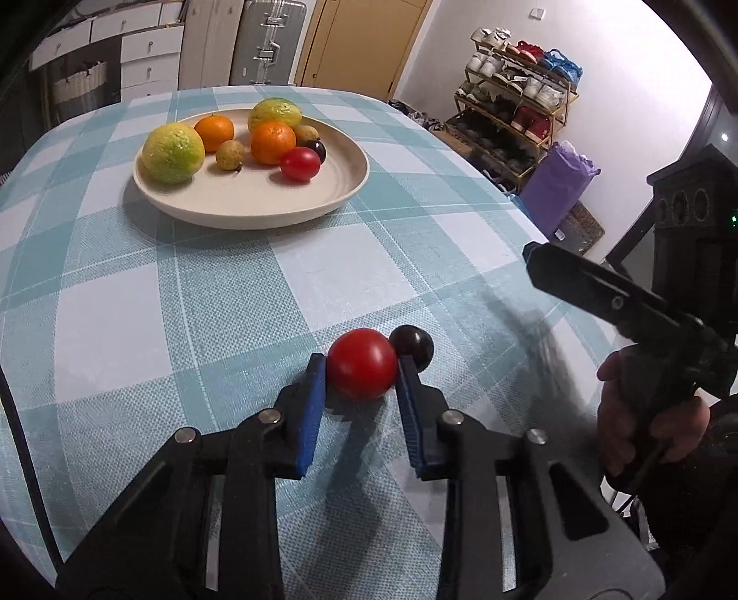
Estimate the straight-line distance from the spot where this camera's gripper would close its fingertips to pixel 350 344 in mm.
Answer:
16

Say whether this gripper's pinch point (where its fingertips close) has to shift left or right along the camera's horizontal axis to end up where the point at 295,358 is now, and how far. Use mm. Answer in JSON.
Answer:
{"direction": "left", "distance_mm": 40}

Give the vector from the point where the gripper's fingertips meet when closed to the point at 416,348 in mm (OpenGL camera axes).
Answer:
(29, 4, -16)

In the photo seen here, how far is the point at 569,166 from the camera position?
1.260 meters

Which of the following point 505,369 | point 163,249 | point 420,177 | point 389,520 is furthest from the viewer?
point 420,177

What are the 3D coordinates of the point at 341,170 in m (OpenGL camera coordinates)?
(-0.023, 0.133, -0.299)

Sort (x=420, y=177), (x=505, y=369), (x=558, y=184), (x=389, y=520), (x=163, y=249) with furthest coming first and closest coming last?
(x=558, y=184)
(x=420, y=177)
(x=505, y=369)
(x=163, y=249)
(x=389, y=520)

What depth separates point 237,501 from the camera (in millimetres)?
45

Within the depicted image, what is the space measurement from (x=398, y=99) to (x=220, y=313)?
3677mm

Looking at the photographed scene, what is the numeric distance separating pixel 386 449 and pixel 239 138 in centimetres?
35.4

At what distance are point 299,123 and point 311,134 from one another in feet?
0.088

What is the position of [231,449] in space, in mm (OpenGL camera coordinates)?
(-35, -43, -61)

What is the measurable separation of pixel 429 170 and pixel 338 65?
3.008 meters

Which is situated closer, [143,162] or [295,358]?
[295,358]

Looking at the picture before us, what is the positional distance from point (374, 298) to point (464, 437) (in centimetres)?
15.0

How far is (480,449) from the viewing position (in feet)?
0.202

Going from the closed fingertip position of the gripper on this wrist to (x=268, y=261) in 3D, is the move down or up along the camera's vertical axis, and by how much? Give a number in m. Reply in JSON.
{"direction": "up", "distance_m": 0.056}

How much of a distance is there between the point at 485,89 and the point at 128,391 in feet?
8.253

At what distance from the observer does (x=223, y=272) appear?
182 mm

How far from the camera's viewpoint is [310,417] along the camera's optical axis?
0.267ft

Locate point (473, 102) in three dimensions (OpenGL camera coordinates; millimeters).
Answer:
(854, 1441, -1722)

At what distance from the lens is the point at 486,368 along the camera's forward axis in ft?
0.668

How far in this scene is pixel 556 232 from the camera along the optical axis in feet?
5.387

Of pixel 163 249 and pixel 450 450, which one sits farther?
pixel 163 249

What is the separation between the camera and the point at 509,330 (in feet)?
0.785

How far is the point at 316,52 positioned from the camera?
214.6 centimetres

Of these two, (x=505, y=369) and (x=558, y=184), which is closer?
(x=505, y=369)
